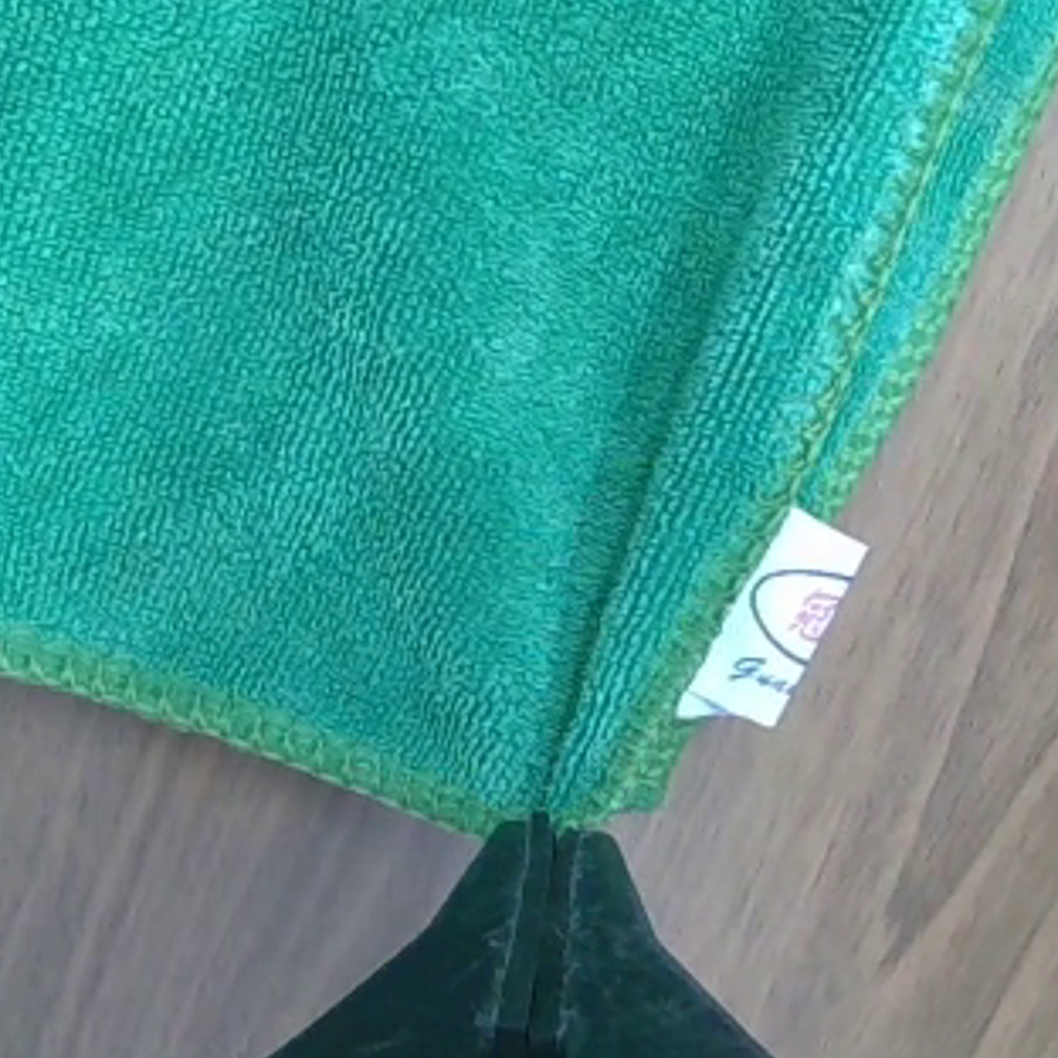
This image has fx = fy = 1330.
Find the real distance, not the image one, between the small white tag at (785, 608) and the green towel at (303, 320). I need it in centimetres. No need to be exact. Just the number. 6
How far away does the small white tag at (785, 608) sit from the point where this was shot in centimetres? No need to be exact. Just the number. 16
